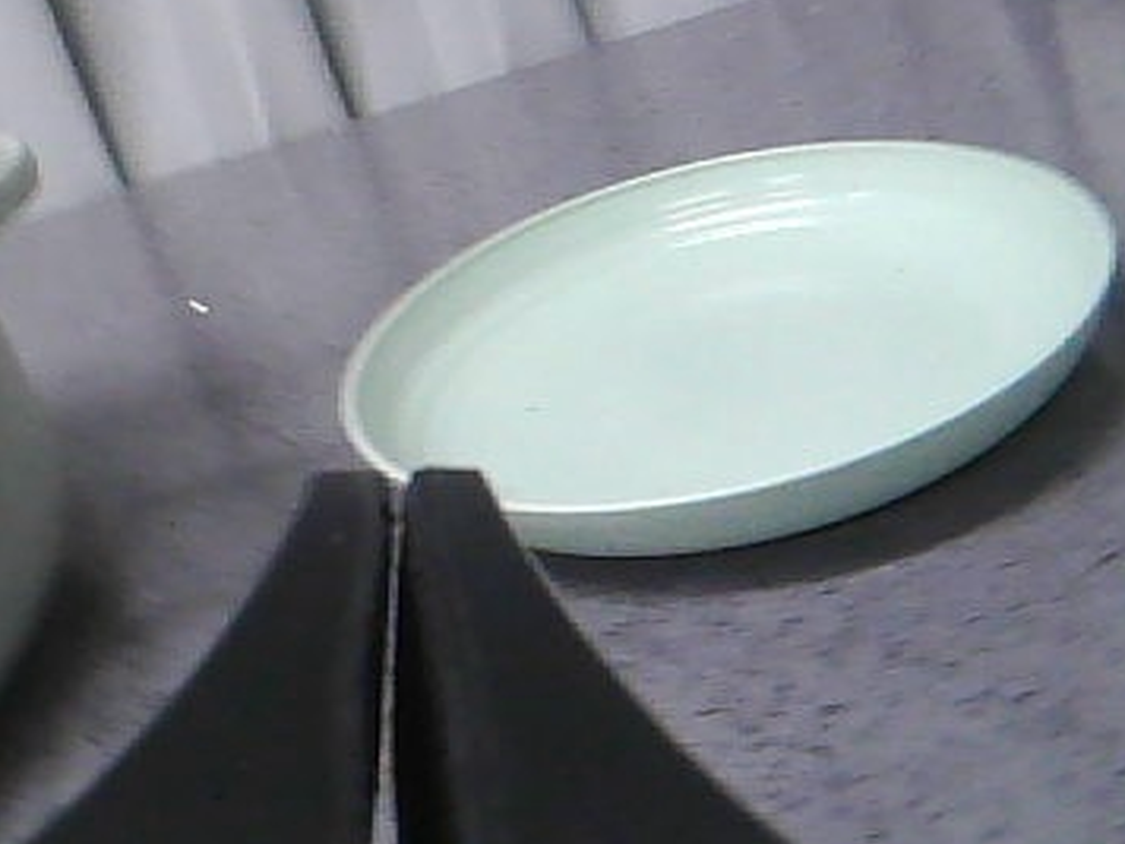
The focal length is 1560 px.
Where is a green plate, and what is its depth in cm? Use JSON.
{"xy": [747, 346], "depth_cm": 42.6}
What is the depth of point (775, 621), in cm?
32.6
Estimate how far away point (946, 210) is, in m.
0.435
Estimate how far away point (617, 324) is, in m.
0.461
